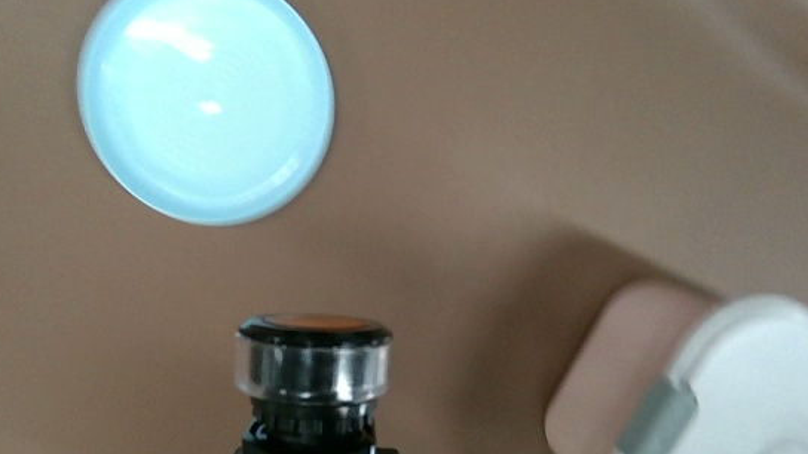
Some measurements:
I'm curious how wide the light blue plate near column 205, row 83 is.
19 centimeters
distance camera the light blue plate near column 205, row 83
44 centimeters
